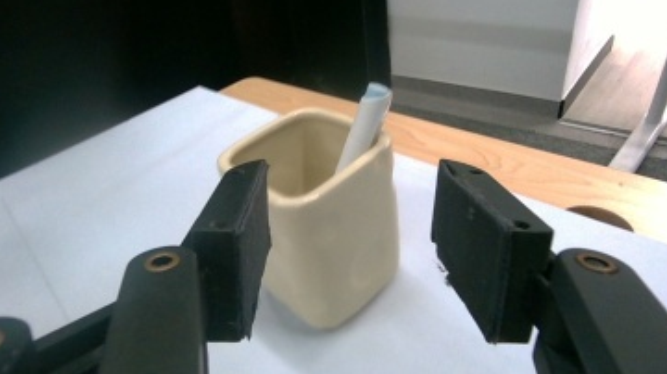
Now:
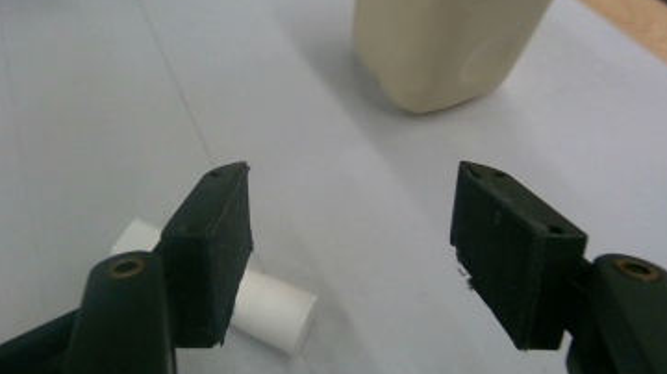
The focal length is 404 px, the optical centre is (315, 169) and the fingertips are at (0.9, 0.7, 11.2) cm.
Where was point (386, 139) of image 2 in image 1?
[315, 363]
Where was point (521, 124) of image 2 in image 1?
[431, 299]
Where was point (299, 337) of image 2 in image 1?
out of view
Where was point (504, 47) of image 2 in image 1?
[379, 248]
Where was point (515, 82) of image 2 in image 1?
[412, 258]
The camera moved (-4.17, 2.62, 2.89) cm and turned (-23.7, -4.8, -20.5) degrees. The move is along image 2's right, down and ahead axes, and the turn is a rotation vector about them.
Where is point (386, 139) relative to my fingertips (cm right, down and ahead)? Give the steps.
In image 1: (315, 363)
Lens distortion: small
With the camera's turn undone = (315, 363) rotated by (23.7, 4.8, 20.5) degrees = (314, 181)
Parallax in x = 314 - 386 = -72 px
Pixels from centre = 314 - 315 = -1 px
Depth = (focal length * move right - pixels from centre * move ahead) / parallax = (404 * (-4.17) - (-1) * 2.89) / (-72) = (-1684.68 - (-2.89)) / (-72) = -1681.79 / (-72) = 23.4 cm
Right of the camera = (x - centre x) * depth / focal length = (386 - 315) * 23.4 / 404 = 4.1 cm
Down from the camera = (y - centre y) * depth / focal length = (139 - 169) * 23.4 / 404 = -1.7 cm
From the fingertips = (right, down, depth) - fingertips = (4.1, -1.7, 23.4) - (0.9, 0.7, 11.2) = (3.2, -2.4, 12.2) cm
Would closing now pinch that exact spot? no
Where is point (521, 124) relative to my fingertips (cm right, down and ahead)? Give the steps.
In image 1: (431, 299)
Lens distortion: small
With the camera's turn undone = (431, 299) rotated by (23.7, 4.8, 20.5) degrees = (438, 169)
Parallax in x = 438 - 521 = -83 px
Pixels from centre = 438 - 315 = 123 px
Depth = (focal length * move right - pixels from centre * move ahead) / parallax = (404 * (-4.17) - 123 * 2.89) / (-83) = (-1684.68 - 355.47) / (-83) = -2040.15 / (-83) = 24.6 cm
Right of the camera = (x - centre x) * depth / focal length = (521 - 315) * 24.6 / 404 = 12.5 cm
Down from the camera = (y - centre y) * depth / focal length = (124 - 169) * 24.6 / 404 = -2.7 cm
From the fingertips = (right, down, depth) - fingertips = (12.5, -2.7, 24.6) - (0.9, 0.7, 11.2) = (11.6, -3.4, 13.4) cm
Would closing now pinch that exact spot? no
